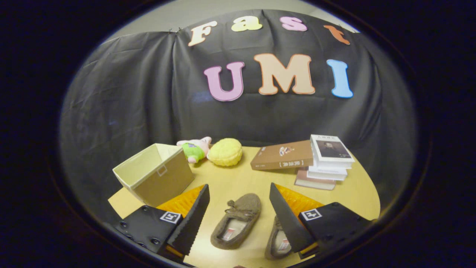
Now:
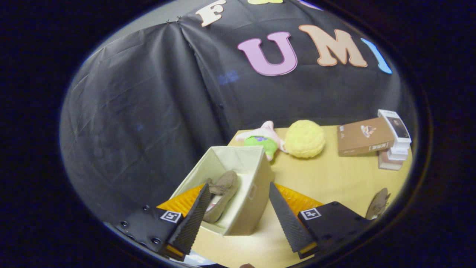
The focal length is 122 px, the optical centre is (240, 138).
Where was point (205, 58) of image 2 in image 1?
[179, 76]
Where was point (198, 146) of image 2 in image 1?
hidden
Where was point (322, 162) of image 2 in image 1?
[236, 172]
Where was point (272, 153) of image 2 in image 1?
[197, 157]
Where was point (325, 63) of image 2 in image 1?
[265, 92]
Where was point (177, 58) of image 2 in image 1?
[160, 71]
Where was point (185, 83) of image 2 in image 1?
[157, 94]
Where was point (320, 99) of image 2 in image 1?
[257, 124]
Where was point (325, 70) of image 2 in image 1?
[267, 98]
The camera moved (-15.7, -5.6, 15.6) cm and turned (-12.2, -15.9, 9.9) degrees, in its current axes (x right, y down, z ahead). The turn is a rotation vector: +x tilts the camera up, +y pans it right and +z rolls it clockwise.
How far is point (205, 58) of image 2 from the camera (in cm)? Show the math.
Same point in image 1: (179, 76)
Lens distortion: too large to triangulate
Depth by eye ≈ 62.6 cm
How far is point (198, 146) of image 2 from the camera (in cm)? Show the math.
Same point in image 1: hidden, so can't triangulate
Depth by eye ≈ 80.4 cm
